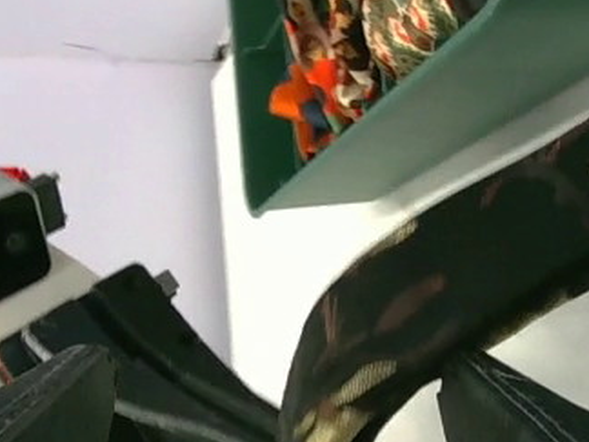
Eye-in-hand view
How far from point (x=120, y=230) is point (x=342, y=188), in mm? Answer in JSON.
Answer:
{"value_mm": 542}
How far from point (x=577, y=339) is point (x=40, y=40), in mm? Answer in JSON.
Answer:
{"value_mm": 734}
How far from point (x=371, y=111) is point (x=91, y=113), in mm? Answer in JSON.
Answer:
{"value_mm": 692}
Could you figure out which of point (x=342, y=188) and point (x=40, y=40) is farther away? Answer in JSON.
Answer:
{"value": "point (x=40, y=40)"}
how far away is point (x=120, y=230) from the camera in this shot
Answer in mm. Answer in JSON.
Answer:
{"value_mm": 890}
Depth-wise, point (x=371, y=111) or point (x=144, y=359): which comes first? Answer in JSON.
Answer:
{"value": "point (x=144, y=359)"}
